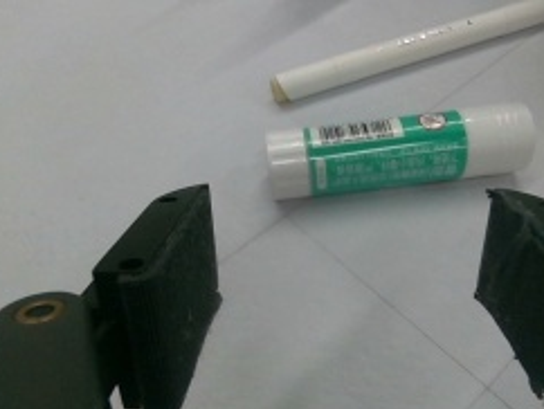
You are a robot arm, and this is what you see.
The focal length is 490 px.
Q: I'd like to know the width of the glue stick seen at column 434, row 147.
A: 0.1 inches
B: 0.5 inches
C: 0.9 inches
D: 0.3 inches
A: C
